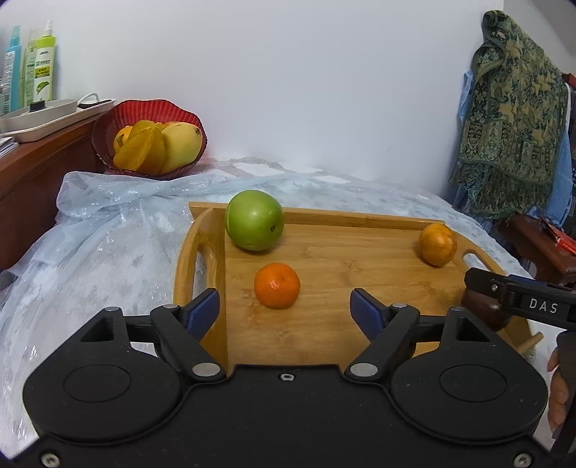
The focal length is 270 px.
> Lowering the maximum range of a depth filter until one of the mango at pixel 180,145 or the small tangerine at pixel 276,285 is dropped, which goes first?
the mango
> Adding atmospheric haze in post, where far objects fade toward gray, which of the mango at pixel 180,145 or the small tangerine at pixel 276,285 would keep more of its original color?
the small tangerine
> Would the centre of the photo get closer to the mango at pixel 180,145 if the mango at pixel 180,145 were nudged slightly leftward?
no
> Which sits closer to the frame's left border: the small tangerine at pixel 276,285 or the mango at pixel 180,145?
the mango
